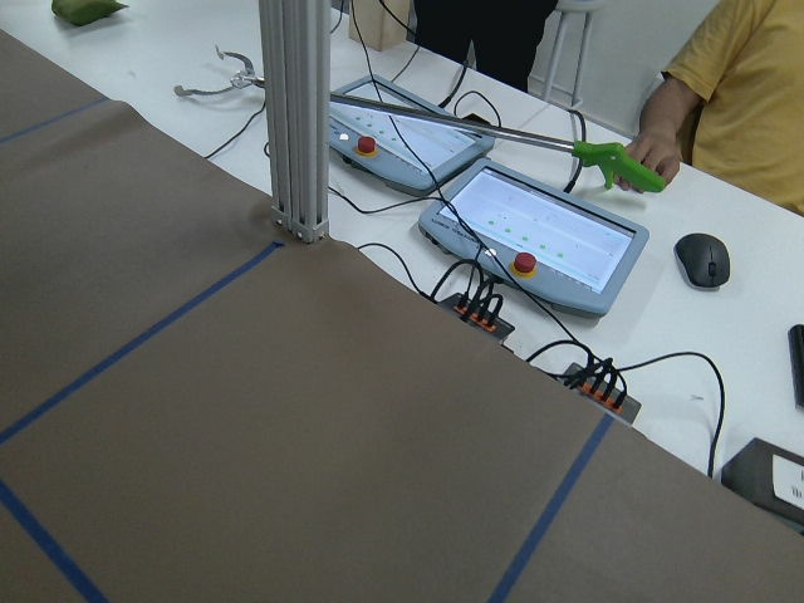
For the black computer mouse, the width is 64 mm.
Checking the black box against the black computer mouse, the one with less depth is the black box.
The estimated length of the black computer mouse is 91 mm.
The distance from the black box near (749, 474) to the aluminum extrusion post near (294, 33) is 618 mm.
